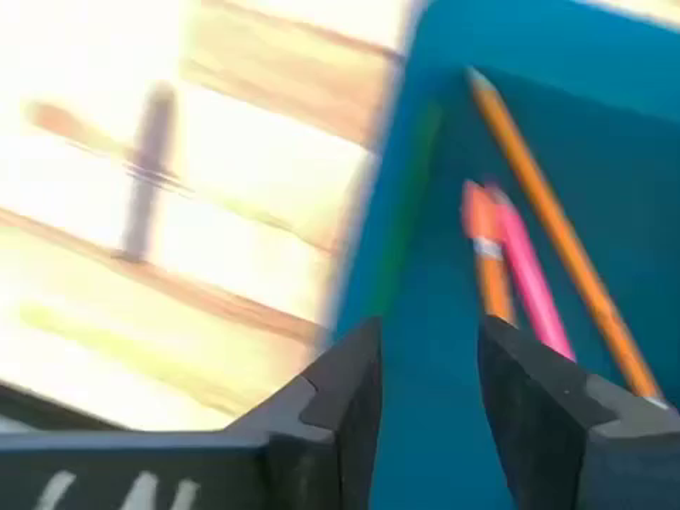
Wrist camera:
fingertips → the dark teal bin at (676, 125):
6 in
finger-to-pink pencil at (531, 284) gap:
4 in
